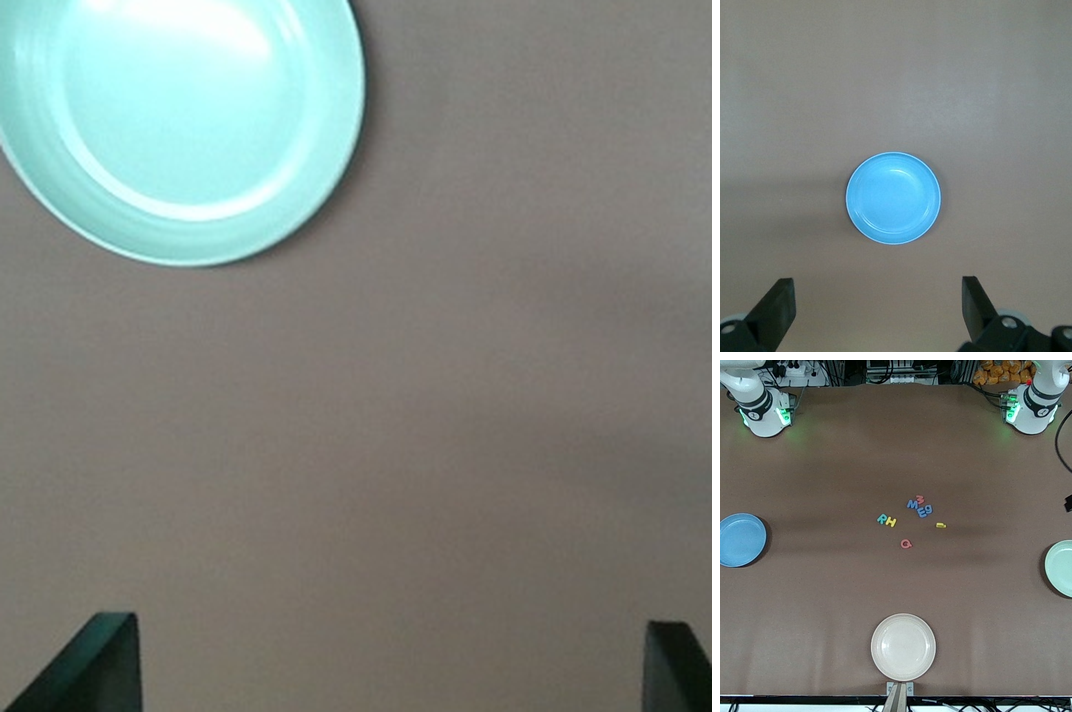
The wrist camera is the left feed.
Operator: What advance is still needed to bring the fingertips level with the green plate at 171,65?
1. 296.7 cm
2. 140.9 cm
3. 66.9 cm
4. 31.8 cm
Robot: 4. 31.8 cm
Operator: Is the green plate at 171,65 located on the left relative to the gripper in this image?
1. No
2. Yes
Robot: 2. Yes
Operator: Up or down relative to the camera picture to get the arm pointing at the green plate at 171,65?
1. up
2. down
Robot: 1. up
